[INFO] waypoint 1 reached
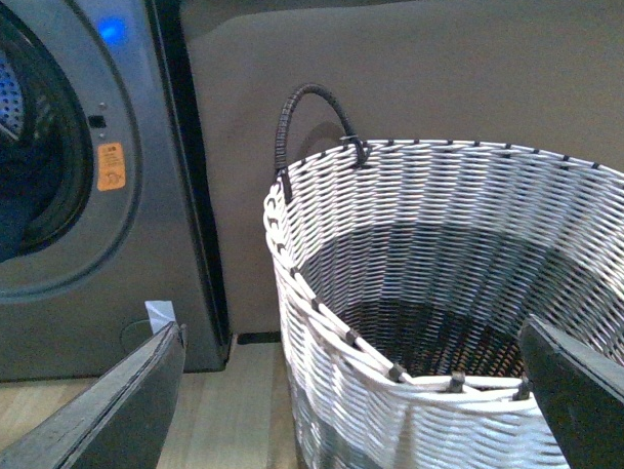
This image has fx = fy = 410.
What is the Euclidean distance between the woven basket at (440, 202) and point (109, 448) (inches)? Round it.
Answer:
17 in.
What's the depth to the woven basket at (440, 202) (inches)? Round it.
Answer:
18 in.
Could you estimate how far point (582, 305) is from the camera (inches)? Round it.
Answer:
17 in.
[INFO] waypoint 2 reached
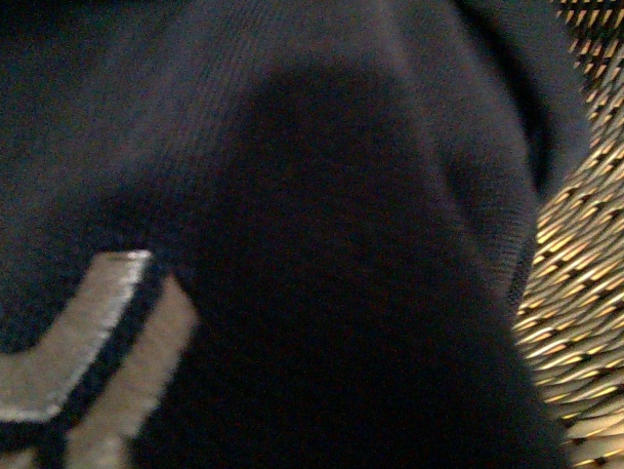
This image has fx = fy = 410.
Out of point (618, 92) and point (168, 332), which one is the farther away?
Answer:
Point (618, 92).
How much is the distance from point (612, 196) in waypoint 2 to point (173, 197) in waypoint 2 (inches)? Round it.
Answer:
9 in.
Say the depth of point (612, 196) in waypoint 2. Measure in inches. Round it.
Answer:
8 in.
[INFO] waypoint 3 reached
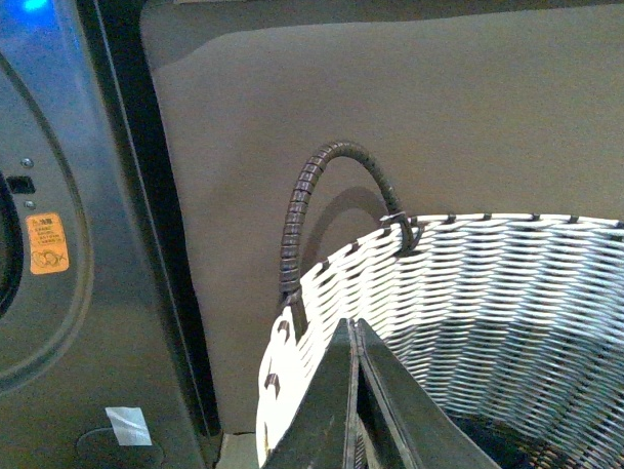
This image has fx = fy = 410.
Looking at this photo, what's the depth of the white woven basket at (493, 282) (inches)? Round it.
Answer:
15 in.
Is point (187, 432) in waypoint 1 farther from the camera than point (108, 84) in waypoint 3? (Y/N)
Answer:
Y.
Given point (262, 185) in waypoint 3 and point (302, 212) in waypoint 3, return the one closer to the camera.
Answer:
Point (302, 212) in waypoint 3.
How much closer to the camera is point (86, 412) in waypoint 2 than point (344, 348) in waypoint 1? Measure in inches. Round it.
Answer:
6 in.
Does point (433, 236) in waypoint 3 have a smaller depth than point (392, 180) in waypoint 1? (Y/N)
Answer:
Y.
